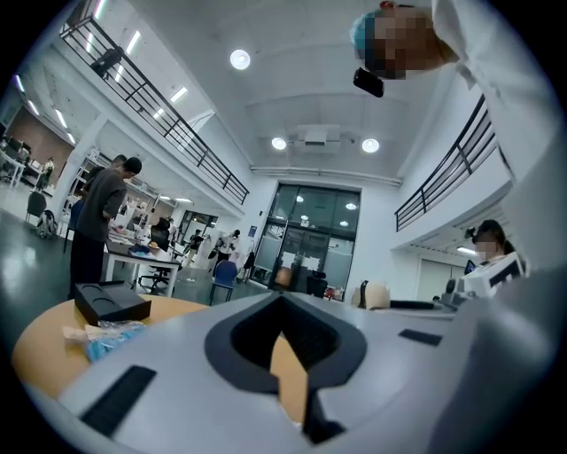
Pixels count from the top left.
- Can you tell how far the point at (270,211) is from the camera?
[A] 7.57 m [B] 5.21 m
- [B]
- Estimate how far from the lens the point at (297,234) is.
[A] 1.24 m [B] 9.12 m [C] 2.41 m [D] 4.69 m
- [D]
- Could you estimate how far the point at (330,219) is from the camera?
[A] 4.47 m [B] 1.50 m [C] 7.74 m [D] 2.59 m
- [A]
